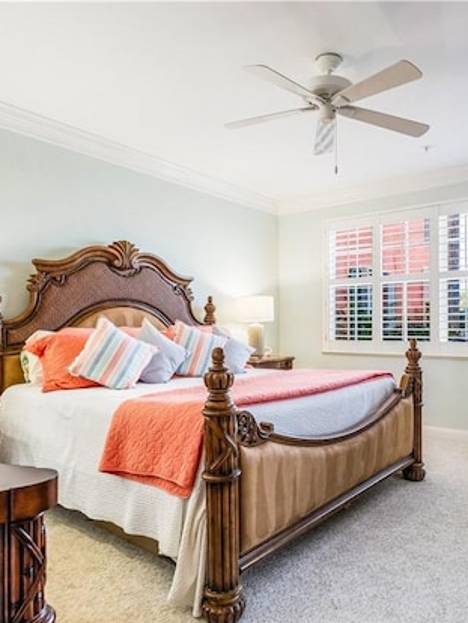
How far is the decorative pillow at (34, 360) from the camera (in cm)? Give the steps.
Endpoints: (42, 329), (29, 383)
Actual size ~ 37.1 cm
Size in pixels = sqrt((42 - 29)**2 + (383 - 329)**2) = 56 px
Focal length ~ 470 px
Depth = focal length * actual size / size in pixels = 470 * 37.1 / 56 = 311.4 cm
